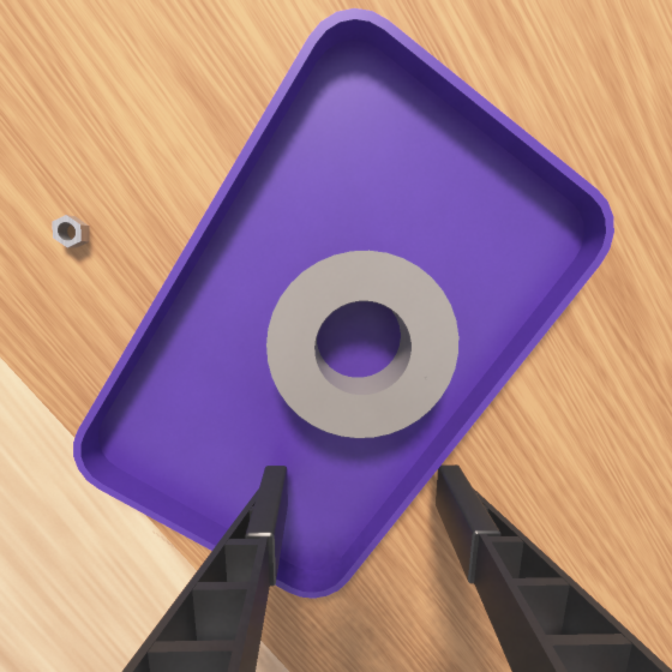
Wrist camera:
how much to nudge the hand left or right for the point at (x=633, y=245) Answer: right 10.1cm
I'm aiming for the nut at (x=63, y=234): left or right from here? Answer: left
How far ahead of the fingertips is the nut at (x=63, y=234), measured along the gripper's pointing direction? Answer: approximately 0.9cm
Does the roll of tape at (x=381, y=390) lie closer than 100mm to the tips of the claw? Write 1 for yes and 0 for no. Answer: 1
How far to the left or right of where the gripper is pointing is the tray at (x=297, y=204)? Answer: left 2.4cm
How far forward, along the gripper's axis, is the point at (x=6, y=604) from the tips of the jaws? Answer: approximately 1.0cm
